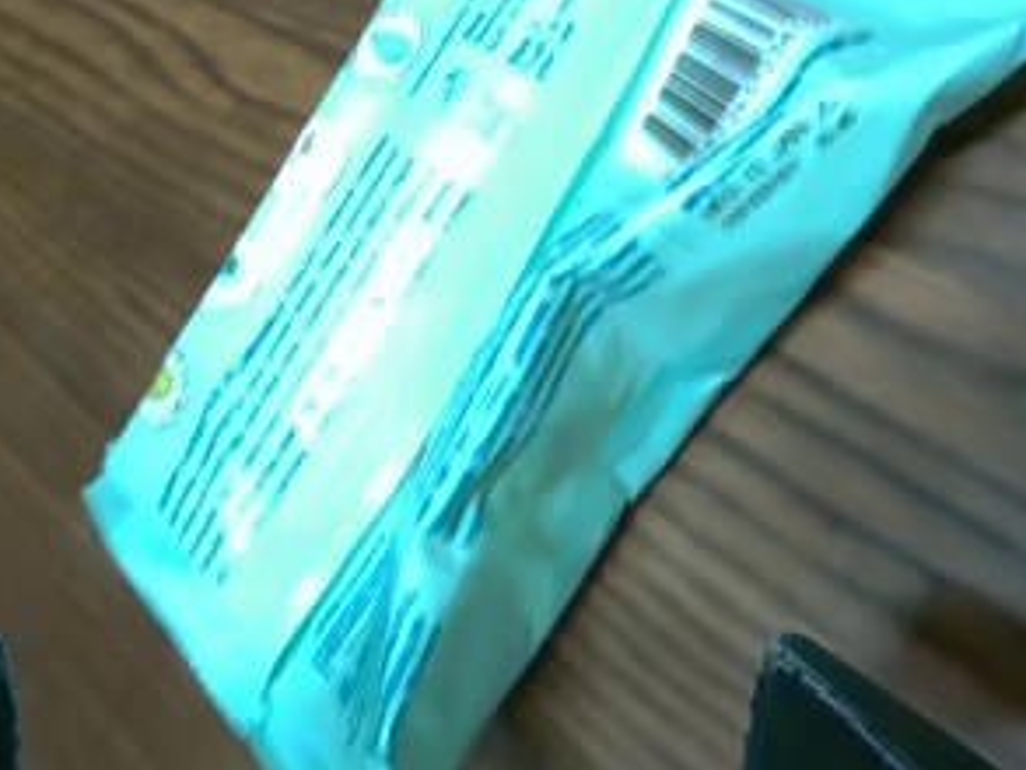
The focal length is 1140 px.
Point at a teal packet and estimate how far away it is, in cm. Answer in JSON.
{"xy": [670, 57], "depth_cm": 12.8}
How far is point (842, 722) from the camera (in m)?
0.076
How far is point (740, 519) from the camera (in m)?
0.138
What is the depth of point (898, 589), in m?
0.126
